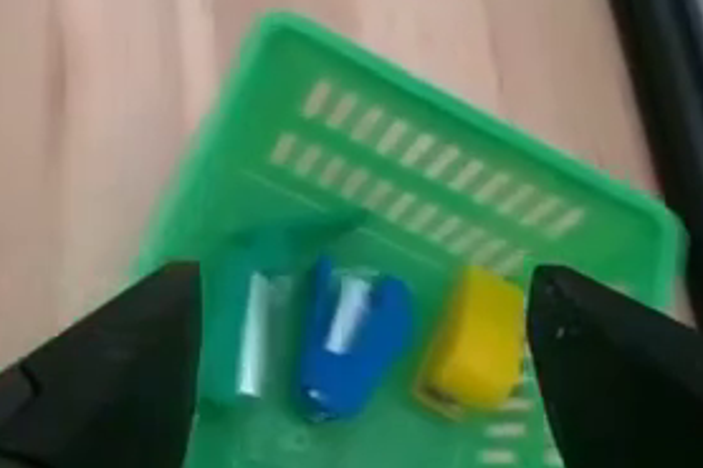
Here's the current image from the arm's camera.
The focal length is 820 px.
Hey, how wide's the blue stapler at <360, 307>, in inches?
1.0 inches
Tell me the distance from the viewpoint to the blue stapler at <360, 307>. Measure in inches.
8.2 inches
